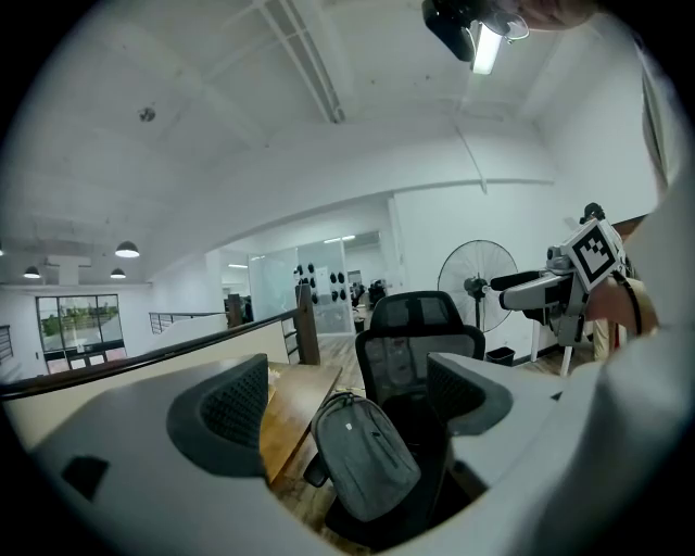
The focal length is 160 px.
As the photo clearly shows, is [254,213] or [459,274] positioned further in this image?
[254,213]

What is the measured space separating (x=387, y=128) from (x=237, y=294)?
130.90 inches

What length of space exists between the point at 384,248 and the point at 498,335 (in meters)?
2.684

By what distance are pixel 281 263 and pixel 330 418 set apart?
4240mm

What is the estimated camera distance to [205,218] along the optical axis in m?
2.337

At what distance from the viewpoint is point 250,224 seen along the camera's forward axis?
2073mm

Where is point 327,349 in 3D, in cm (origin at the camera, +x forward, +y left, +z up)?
(313.6, 46.3, -148.2)

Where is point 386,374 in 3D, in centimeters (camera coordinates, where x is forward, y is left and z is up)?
(63.4, -15.3, -42.1)

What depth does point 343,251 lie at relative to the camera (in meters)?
3.899

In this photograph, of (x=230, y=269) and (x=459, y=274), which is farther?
(x=230, y=269)

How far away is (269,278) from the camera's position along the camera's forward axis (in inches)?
170.28

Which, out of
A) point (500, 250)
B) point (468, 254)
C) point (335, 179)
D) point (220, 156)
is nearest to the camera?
point (500, 250)

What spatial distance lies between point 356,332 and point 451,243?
10.000 feet

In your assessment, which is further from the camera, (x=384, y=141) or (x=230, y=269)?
(x=230, y=269)

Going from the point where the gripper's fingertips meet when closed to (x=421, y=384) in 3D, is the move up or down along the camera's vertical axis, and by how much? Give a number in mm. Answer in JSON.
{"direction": "down", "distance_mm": 386}

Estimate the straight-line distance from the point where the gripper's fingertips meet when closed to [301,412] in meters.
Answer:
0.704

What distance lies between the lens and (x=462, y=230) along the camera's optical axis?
59.16 inches

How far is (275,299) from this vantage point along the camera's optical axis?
4272mm

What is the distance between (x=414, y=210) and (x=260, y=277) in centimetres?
429.0

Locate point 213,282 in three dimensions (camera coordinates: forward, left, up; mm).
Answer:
(2898, 2915, -145)

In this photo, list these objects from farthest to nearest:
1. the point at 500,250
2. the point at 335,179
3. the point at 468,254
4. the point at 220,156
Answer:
the point at 220,156 → the point at 335,179 → the point at 468,254 → the point at 500,250

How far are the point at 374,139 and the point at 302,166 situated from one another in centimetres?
97.6

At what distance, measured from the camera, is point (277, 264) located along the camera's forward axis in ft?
14.003

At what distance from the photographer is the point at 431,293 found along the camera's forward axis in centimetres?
60.3

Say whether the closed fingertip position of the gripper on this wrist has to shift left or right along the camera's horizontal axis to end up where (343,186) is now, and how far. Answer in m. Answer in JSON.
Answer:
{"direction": "left", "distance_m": 0.084}

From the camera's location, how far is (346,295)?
3.831 m

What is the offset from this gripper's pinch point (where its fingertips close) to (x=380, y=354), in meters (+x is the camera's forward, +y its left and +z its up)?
(0.552, -0.123, -0.286)
